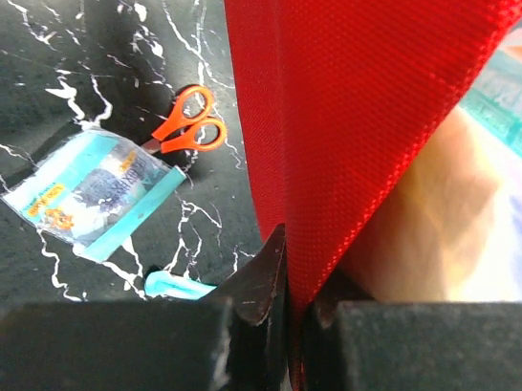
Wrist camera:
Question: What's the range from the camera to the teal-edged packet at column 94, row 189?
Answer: Approx. 217mm

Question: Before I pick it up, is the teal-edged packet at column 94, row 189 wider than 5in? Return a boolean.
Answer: False

